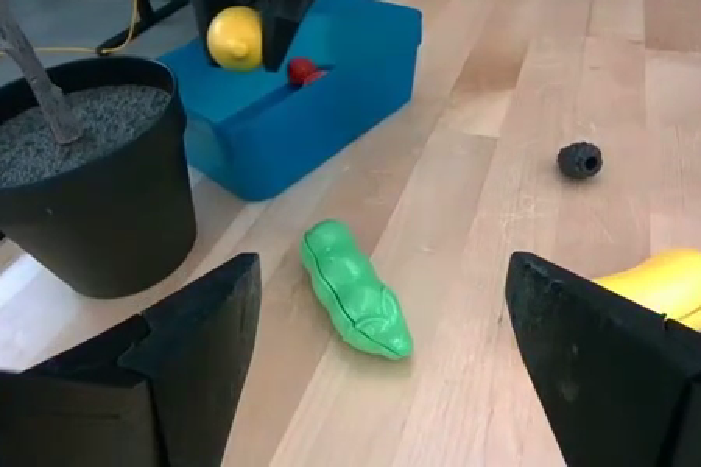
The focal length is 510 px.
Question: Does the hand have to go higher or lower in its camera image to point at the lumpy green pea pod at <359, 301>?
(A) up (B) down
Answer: (B) down

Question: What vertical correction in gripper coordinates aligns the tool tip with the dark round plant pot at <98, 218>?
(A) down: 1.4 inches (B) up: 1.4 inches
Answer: (A) down: 1.4 inches

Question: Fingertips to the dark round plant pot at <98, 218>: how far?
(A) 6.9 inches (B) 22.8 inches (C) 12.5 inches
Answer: (A) 6.9 inches

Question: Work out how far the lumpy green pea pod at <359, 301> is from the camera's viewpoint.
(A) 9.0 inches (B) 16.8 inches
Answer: (A) 9.0 inches

